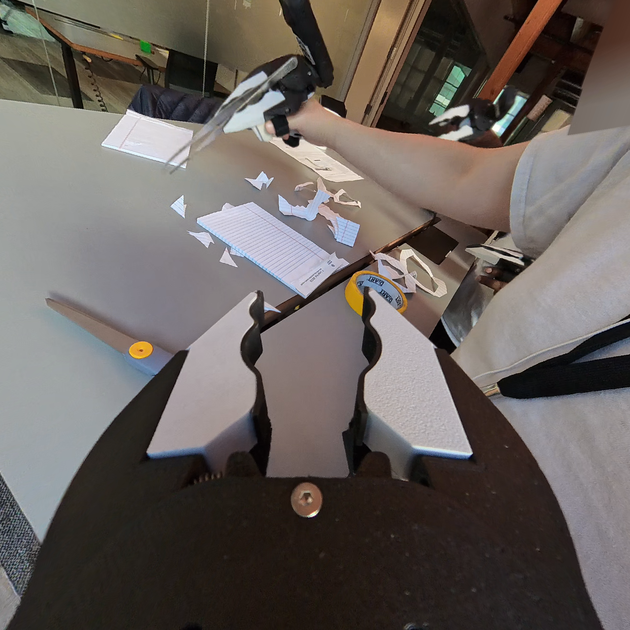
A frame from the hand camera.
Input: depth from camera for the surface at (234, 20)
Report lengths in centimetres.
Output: 190.6 cm
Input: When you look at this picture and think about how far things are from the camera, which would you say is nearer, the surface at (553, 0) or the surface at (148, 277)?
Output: the surface at (148, 277)
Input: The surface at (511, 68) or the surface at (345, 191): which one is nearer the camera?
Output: the surface at (345, 191)
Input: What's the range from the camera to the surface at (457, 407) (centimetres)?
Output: 7.1 cm
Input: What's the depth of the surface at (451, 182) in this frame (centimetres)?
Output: 43.9 cm
